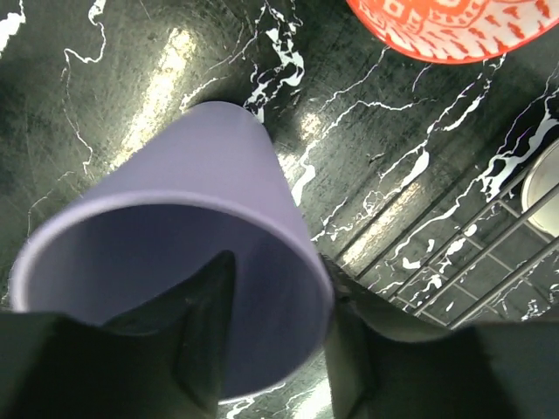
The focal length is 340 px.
Distance (the surface at [35, 57], the surface at [300, 168]): 15 cm.
more distant: the surface at [24, 25] or the surface at [230, 303]: The surface at [24, 25].
farthest of the surface at [383, 85] and the surface at [148, 315]: The surface at [383, 85].
the surface at [355, 14] camera range: 17 cm.
